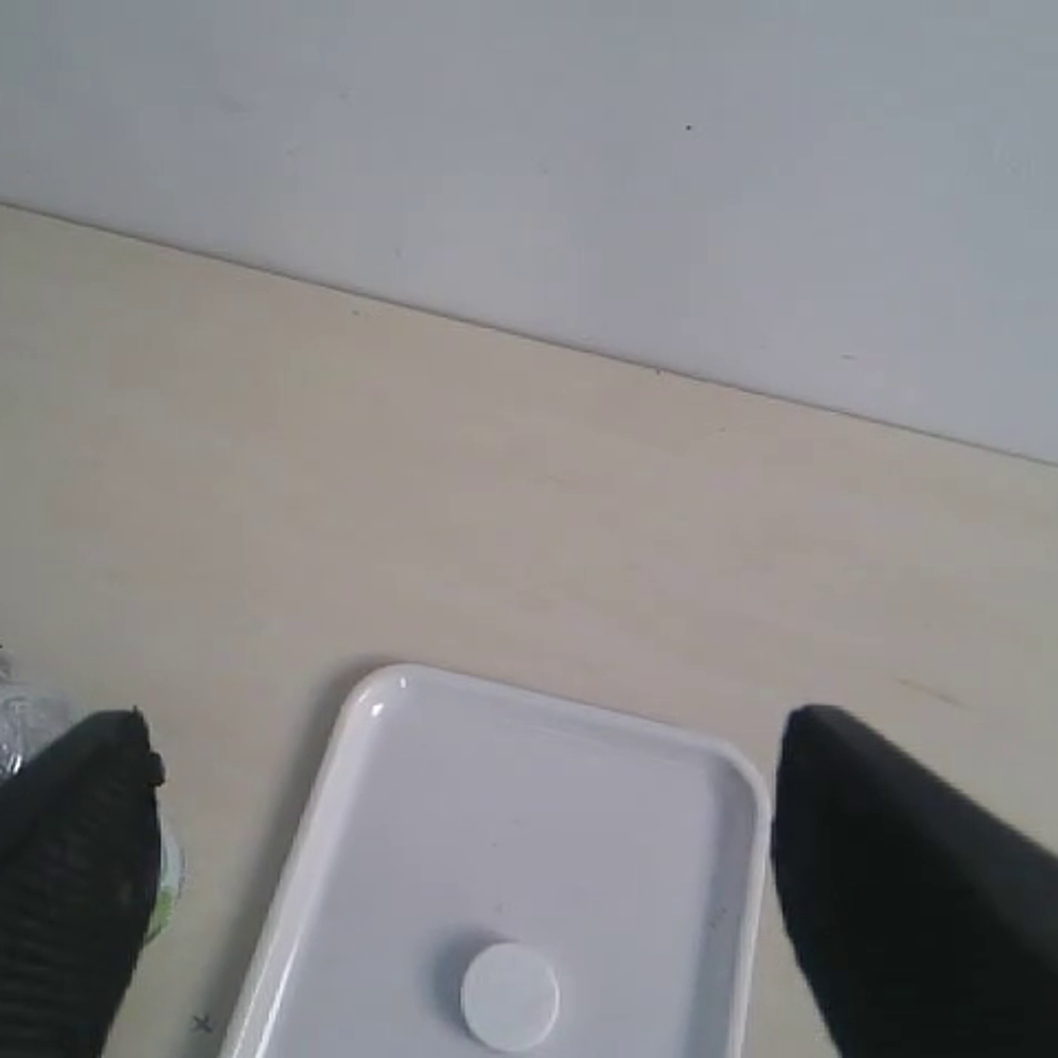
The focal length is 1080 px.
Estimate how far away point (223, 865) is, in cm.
49.0
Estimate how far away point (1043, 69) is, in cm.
38.1
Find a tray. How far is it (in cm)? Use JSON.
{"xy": [594, 805], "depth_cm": 48.7}
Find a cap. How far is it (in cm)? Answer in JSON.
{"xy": [510, 999], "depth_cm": 43.9}
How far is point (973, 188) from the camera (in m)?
0.43
